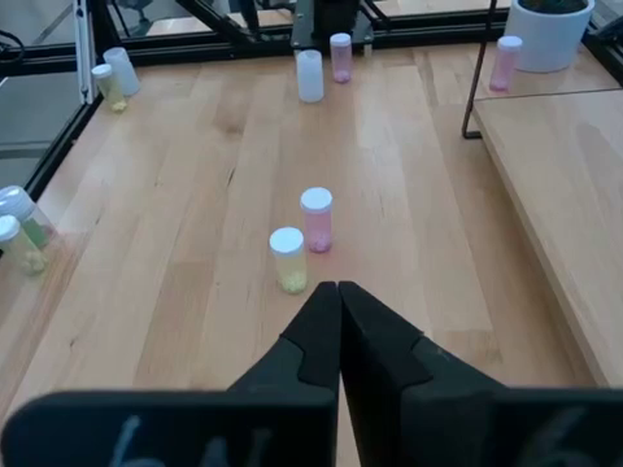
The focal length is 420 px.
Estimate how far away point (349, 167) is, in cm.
47.6
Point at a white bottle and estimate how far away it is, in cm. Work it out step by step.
Pixel: (308, 59)
Edge pixels: (308, 49), (311, 101)
Apparent span = √((311 - 308)² + (101 - 49)²) = 52 px
Physical span ≈ 6.6 cm
Depth = focal length × physical span / apparent span = 420 × 6.6 / 52 = 53.3 cm
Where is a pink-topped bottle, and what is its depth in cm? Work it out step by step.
Pixel: (340, 39)
Edge pixels: (340, 34), (343, 82)
Apparent span = √((343 - 340)² + (82 - 34)²) = 48 px
Physical span ≈ 6.5 cm
Depth = focal length × physical span / apparent span = 420 × 6.5 / 48 = 56.9 cm
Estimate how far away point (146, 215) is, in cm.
45.6
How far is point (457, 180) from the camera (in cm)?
44.2
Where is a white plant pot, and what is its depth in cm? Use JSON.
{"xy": [550, 33], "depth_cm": 53.0}
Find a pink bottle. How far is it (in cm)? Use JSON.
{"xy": [317, 199], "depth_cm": 35.9}
